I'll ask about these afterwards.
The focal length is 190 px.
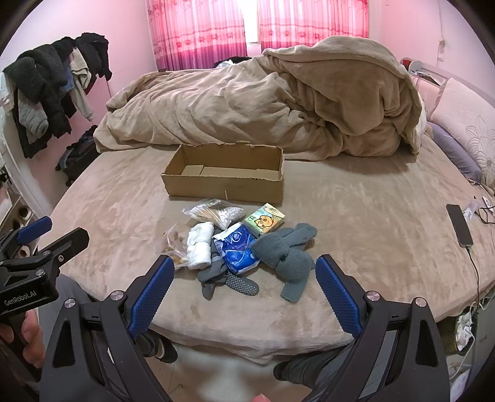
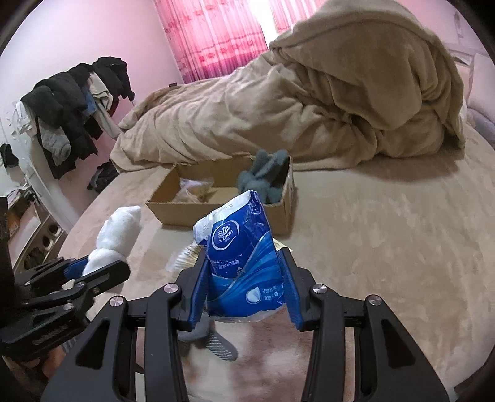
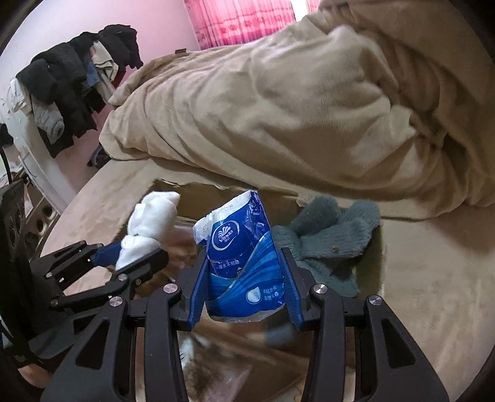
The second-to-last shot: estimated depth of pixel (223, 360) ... 169 millimetres.
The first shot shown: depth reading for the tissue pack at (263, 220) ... 331 millimetres.
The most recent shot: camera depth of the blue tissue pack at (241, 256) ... 101 millimetres.
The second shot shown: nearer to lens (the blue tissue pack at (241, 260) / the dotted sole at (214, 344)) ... The blue tissue pack.
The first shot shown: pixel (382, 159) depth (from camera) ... 520 millimetres.
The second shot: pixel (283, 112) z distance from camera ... 350 millimetres.
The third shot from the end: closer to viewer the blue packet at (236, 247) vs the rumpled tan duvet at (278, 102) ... The blue packet.
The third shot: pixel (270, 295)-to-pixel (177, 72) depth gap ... 281 millimetres.
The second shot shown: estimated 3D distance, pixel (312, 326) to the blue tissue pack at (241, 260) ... 52 millimetres.
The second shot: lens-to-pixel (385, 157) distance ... 359 millimetres.
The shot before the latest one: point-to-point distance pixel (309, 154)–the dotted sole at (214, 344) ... 385 millimetres.
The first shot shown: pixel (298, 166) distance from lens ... 491 millimetres.
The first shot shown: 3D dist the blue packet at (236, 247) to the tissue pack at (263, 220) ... 72 millimetres.
